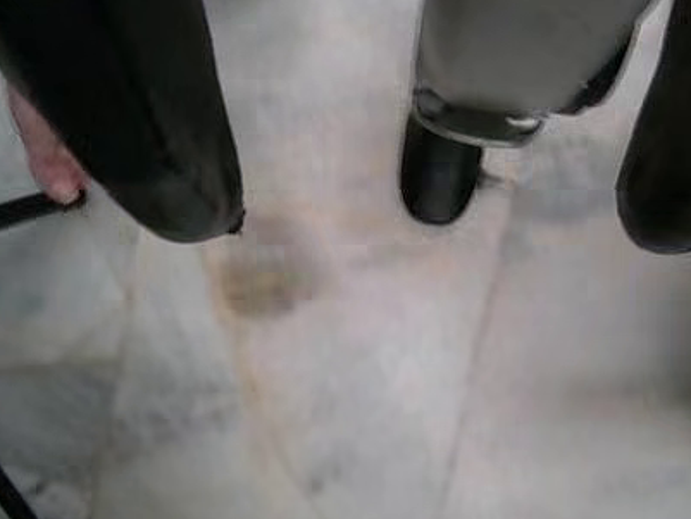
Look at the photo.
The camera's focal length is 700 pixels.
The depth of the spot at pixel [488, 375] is six hundred eighteen millimetres.
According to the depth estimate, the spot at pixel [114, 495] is six hundred sixty-six millimetres from the camera.
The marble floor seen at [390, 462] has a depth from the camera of six hundred thirty-two millimetres.
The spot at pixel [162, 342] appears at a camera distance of six hundred fifty-three millimetres.
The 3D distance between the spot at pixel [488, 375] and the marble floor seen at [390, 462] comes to one hundred twenty millimetres.
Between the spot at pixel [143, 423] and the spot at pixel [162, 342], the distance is seventy-six millimetres.
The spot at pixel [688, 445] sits six hundred one millimetres from the camera.
